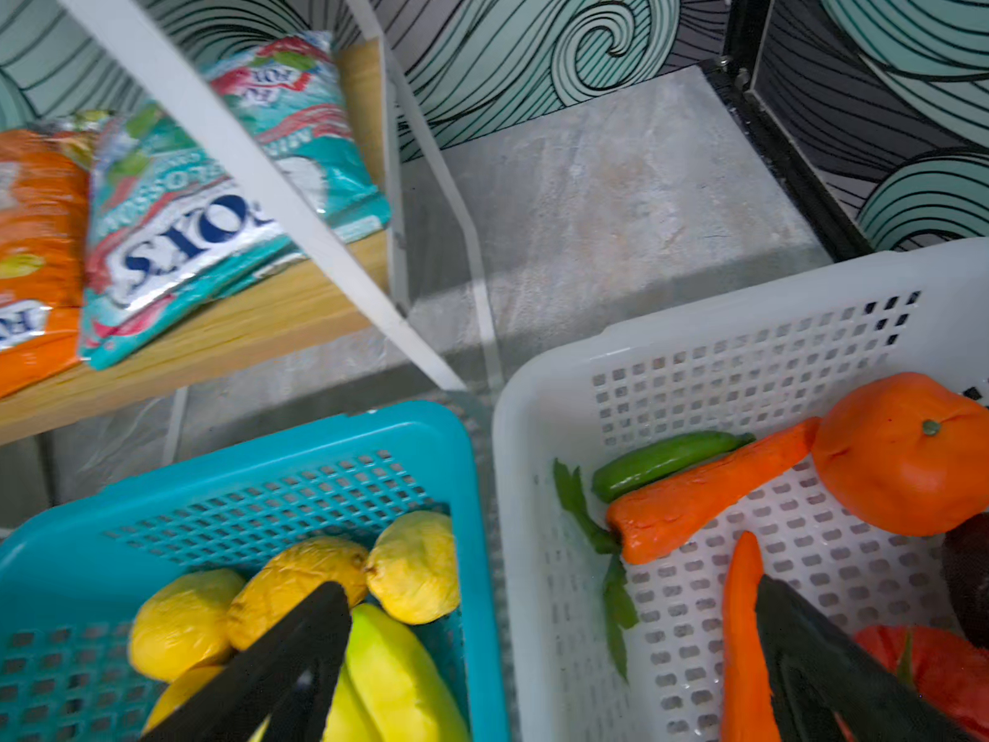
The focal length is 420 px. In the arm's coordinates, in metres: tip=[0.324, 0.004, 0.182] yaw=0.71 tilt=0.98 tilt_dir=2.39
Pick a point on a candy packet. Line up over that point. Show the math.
Candy packet: pixel (182, 243)
Spot straight below the gripper: (578, 606)
Error right in the picture ≈ -0.139 m
Error up in the picture ≈ 0.116 m
Picture right, in the arm's axes = (cos(yaw), sin(yaw)) = (cos(0.71), sin(0.71)) = (0.758, 0.652)
Picture up, in the arm's axes = (-sin(yaw), cos(yaw)) = (-0.652, 0.758)
Move = error right · picture right + error up · picture up = -0.139 · (0.758, 0.652) + 0.116 · (-0.652, 0.758) = (-0.181, -0.003) m
Target = tip + move = (0.324, 0.004) + (-0.181, -0.003) = (0.143, 0.001) m
Distance to move = √((-0.181)² + (-0.003)²) = 0.181 m
Lined up already (within 0.02 m)? 0.181 ≥ 0.02, so no
